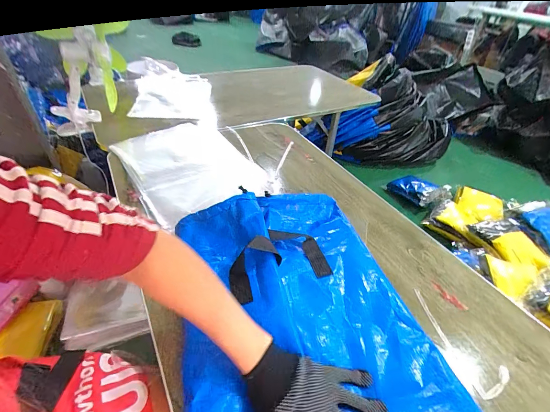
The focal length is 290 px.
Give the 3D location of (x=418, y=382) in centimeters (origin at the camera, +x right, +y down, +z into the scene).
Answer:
(19.7, 24.2, 39.3)

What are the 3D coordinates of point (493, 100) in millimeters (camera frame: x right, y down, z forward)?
(1639, -794, 2147)

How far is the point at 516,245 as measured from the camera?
1.149 metres

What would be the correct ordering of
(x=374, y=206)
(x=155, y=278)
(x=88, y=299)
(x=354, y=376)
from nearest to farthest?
1. (x=155, y=278)
2. (x=354, y=376)
3. (x=374, y=206)
4. (x=88, y=299)

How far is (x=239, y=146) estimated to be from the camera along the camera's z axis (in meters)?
0.848

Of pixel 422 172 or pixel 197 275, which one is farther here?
pixel 422 172

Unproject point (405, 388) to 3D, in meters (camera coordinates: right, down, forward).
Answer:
(0.177, 0.249, 0.390)

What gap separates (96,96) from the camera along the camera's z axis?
1.071 meters

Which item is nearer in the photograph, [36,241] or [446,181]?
[36,241]

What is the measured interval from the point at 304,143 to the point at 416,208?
2.680ft

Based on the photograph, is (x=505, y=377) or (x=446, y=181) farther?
(x=446, y=181)

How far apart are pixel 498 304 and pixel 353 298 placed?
0.288m

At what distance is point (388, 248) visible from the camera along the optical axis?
614 millimetres

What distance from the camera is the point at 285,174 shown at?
0.758 meters

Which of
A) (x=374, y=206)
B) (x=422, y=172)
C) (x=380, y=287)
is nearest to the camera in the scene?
(x=380, y=287)

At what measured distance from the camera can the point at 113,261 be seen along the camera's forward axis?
0.970ft

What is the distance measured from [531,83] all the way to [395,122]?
1.021 metres

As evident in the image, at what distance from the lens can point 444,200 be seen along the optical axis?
4.732 ft

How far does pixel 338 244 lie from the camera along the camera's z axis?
0.549m

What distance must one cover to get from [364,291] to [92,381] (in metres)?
0.435

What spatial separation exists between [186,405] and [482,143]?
104.04 inches

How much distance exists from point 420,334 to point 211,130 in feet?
2.678

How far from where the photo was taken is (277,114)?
3.609ft
